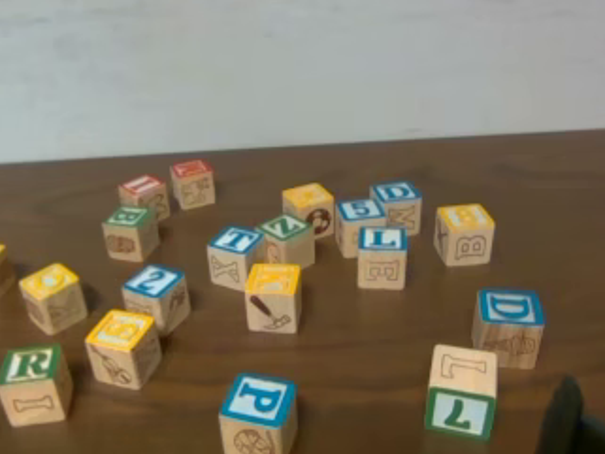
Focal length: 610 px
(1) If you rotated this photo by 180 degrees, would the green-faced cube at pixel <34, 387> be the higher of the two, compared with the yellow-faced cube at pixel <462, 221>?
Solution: yes
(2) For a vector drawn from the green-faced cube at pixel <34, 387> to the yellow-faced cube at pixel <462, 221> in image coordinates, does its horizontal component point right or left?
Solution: right
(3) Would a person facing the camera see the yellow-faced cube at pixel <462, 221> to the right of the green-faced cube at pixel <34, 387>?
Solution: no
